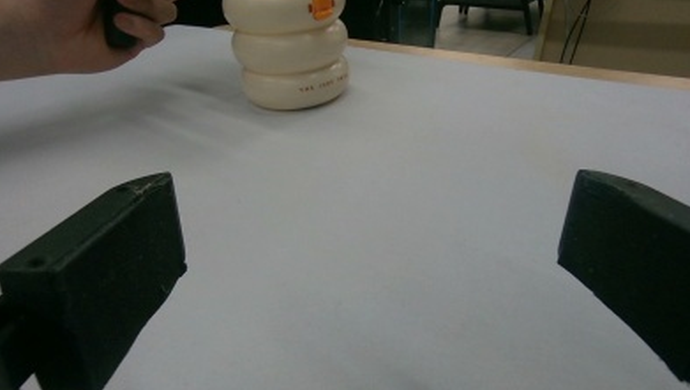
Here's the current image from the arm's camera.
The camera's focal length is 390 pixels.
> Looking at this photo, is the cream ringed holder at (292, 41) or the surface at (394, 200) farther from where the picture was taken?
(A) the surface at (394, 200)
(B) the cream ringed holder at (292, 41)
(B)
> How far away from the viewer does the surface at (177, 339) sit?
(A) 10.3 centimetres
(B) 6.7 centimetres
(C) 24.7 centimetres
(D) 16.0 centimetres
(D)
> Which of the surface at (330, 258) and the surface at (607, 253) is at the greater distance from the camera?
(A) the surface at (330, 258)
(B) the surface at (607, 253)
(A)
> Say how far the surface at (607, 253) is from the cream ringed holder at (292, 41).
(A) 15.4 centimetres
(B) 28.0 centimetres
(B)
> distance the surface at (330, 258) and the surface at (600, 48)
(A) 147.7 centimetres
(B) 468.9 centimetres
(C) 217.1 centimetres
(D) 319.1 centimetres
(A)
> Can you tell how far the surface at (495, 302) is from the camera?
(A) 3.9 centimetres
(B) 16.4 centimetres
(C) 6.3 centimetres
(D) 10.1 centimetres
(B)
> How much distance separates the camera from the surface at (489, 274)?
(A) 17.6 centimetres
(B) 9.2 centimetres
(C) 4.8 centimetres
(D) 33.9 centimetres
(A)
